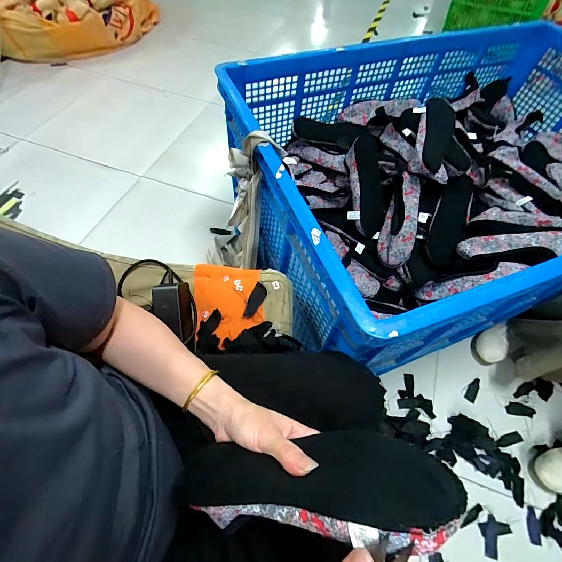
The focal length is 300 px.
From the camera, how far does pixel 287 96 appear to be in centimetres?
74.9

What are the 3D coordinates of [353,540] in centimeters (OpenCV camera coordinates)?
(5.1, 18.4, 22.3)

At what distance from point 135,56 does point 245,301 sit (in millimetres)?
2044

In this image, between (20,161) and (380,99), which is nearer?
(380,99)

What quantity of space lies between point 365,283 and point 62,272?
2.216 feet

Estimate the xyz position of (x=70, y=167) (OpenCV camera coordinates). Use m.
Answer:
(-0.872, -0.469, 1.228)

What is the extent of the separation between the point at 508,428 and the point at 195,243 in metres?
1.23

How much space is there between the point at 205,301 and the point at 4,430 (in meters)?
0.37

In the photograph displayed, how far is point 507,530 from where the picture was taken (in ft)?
2.36

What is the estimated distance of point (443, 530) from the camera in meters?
0.21

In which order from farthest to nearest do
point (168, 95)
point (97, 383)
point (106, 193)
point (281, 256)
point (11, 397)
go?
1. point (168, 95)
2. point (106, 193)
3. point (281, 256)
4. point (97, 383)
5. point (11, 397)

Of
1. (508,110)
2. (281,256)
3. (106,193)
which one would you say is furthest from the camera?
(106,193)

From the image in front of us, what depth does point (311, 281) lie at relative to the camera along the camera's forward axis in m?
0.52

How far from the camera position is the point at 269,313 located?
1.671ft

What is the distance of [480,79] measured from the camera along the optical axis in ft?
3.15

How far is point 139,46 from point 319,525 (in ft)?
7.88

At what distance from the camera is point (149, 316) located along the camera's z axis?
0.41 meters

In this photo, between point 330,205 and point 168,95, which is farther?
point 168,95

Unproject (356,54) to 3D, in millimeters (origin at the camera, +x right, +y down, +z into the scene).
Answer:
(190, -573, 754)

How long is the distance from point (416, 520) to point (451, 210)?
2.448 ft

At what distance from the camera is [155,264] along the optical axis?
0.54 m

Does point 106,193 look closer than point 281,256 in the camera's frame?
No

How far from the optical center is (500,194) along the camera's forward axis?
811 mm
